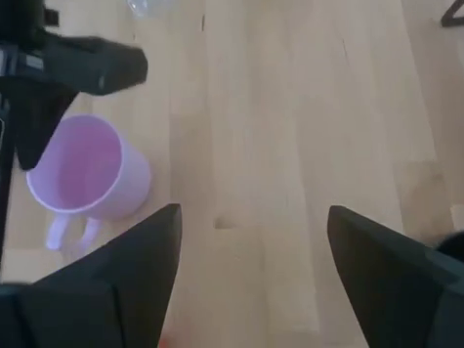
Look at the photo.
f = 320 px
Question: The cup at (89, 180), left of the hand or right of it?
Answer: Left.

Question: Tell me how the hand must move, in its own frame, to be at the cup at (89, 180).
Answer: 157mm to the left, then 66mm down, then 206mm forward.

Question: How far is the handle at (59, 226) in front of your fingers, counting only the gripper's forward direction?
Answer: 123mm.

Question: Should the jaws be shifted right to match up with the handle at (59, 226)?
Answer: No.

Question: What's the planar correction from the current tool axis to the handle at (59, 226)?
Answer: 148mm to the left, then 72mm down.

